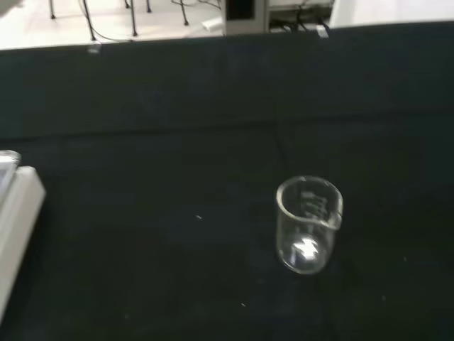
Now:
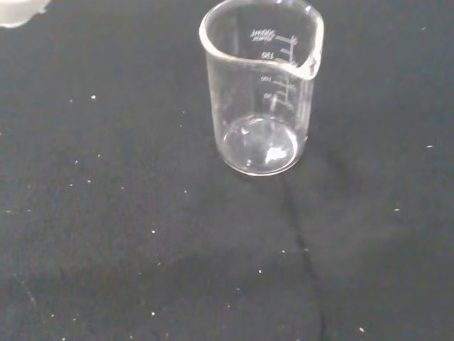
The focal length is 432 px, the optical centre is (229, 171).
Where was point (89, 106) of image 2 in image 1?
[197, 223]
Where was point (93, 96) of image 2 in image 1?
[198, 216]
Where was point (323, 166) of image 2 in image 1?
[341, 269]
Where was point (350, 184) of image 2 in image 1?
[357, 281]
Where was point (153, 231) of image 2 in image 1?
[243, 305]
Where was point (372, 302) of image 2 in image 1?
out of view
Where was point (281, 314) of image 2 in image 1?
out of view
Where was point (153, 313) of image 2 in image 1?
out of view
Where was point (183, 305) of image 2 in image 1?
out of view
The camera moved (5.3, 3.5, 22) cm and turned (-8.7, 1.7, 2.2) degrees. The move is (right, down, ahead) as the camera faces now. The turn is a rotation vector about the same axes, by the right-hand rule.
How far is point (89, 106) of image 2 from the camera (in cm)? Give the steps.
In image 1: (197, 223)
Lens distortion: small
Corrected for the turn = (197, 223) rotated by (8.7, -1.7, -2.2) degrees = (185, 159)
Disparity in x = 185 - 89 = 96 px
Pixels from centre = 185 - 229 = -44 px
Depth = (focal length * move right - pixels from centre * move ahead) / disparity = (432 * 5.3 - (-44) * 22) / 96 = (2289.6 - (-968)) / 96 = 3257.6 / 96 = 33.9 cm
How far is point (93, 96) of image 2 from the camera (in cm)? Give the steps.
In image 1: (198, 216)
Lens distortion: small
Corrected for the turn = (198, 216) rotated by (8.7, -1.7, -2.2) degrees = (186, 152)
Disparity in x = 186 - 93 = 93 px
Pixels from centre = 186 - 229 = -43 px
Depth = (focal length * move right - pixels from centre * move ahead) / disparity = (432 * 5.3 - (-43) * 22) / 93 = (2289.6 - (-946)) / 93 = 3235.6 / 93 = 34.8 cm
